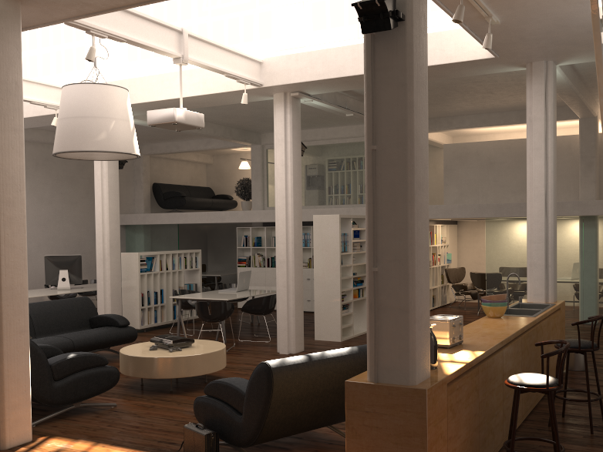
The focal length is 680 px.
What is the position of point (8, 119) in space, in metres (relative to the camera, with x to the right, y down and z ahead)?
(-3.23, -1.17, 7.69)

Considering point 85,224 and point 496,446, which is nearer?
point 496,446

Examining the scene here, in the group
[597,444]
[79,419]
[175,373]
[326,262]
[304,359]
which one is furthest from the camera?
[326,262]

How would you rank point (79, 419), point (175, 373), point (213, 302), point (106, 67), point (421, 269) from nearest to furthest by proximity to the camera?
point (421, 269)
point (79, 419)
point (175, 373)
point (213, 302)
point (106, 67)

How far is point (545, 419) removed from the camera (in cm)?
827

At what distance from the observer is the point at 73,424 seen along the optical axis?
8.50 m

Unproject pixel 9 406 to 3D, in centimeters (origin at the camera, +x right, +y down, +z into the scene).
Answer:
(-322, 200, 760)

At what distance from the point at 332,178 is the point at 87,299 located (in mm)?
8637

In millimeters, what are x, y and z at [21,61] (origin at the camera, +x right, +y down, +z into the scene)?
(-3142, -1839, 7862)

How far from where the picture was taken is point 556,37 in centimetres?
942

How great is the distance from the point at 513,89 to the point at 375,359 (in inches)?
427

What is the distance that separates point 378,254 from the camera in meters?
5.32

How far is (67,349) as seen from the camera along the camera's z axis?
11608 millimetres

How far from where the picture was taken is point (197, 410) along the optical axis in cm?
741

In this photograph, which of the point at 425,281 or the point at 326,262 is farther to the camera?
the point at 326,262

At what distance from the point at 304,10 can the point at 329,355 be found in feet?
24.2

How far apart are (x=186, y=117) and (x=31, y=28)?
2460mm

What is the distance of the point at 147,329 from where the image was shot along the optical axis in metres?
16.8

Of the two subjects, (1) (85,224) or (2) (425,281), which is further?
(1) (85,224)

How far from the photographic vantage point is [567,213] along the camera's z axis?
1573 centimetres

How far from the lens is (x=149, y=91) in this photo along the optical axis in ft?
45.3

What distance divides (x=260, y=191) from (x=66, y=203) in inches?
230

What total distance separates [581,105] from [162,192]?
14150 mm
